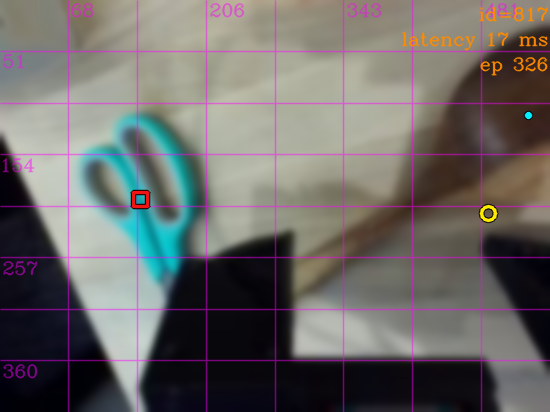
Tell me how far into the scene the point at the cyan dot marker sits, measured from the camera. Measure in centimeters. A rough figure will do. ~17 centimetres
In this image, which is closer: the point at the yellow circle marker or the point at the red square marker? The point at the yellow circle marker
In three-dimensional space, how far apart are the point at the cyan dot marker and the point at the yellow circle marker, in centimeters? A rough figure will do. ~5 centimetres
